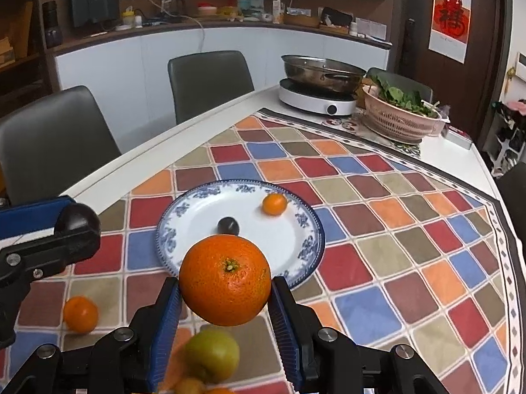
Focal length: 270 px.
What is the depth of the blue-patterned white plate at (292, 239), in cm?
35.5
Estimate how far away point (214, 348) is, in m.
0.196
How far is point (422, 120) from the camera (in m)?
0.499
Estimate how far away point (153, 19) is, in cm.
121.3
